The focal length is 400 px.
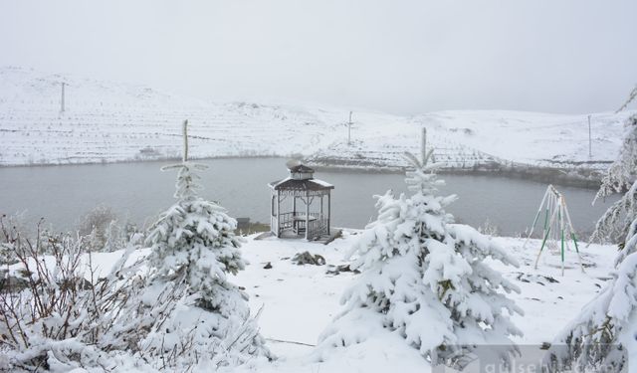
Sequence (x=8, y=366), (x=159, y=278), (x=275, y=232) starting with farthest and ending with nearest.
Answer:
(x=275, y=232), (x=159, y=278), (x=8, y=366)

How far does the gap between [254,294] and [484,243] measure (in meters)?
9.20

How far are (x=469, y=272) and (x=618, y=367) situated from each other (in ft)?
5.89

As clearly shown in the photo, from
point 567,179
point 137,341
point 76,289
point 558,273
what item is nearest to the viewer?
point 76,289

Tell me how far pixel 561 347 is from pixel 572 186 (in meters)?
56.7

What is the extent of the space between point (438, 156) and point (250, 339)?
78858 millimetres

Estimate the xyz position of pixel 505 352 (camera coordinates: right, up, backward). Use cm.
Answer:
(224, -199, -478)

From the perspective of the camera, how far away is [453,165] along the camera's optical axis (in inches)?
2928

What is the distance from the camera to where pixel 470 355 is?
4.62m

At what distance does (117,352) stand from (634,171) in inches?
276

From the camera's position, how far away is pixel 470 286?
16.5 ft

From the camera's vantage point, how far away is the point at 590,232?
1185 inches

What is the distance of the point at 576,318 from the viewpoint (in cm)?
481

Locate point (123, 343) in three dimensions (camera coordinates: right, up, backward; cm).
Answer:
(-177, -143, -363)

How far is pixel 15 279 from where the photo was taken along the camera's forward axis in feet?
37.0

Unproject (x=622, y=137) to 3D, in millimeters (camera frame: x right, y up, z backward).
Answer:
(4279, 686, -5605)

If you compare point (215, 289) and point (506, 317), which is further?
point (215, 289)

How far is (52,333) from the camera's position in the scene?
129 inches

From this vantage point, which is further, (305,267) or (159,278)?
(305,267)

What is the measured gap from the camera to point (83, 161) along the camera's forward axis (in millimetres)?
78875

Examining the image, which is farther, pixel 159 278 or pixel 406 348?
pixel 159 278

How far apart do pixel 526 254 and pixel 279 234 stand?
11.9m

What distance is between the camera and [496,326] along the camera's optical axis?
4.97 meters
